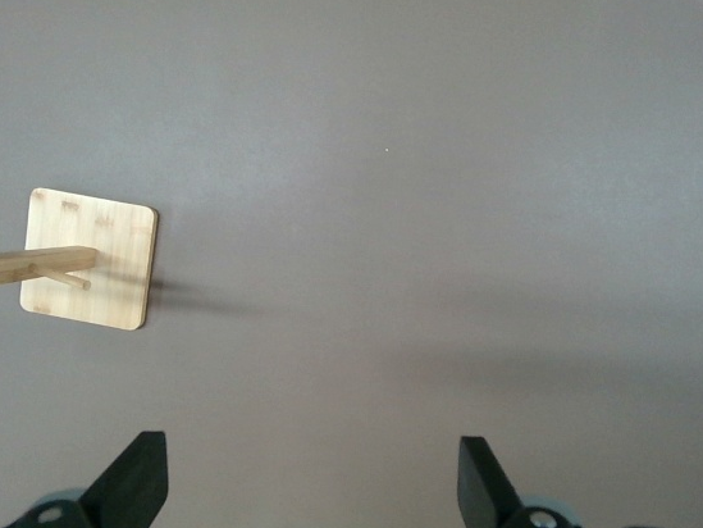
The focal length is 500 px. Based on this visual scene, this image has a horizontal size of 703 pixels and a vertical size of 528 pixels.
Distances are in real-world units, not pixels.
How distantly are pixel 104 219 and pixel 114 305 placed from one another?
110 millimetres

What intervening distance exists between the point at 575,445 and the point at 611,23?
1.733 ft

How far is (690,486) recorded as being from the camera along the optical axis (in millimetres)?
647

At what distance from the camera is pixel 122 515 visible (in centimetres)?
12.0

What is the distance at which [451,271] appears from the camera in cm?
62.9

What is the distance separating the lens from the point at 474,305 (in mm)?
632

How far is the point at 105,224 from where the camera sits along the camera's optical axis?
619 mm

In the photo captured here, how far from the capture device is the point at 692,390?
2.091 ft

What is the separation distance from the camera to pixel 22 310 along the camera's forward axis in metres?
0.640

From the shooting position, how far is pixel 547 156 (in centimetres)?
61.7

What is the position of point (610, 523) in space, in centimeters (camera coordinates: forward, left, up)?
(65.2, -34.5, -34.6)

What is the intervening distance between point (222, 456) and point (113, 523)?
581mm

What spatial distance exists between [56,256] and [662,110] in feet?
2.397

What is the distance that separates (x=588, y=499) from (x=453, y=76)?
574mm

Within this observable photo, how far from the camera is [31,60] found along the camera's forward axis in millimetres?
615

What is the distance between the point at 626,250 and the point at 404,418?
0.353m

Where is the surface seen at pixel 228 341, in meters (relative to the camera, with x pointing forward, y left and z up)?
(0.640, 0.159, -0.101)

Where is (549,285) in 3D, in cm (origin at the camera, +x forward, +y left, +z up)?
(62.9, -25.1, -2.7)
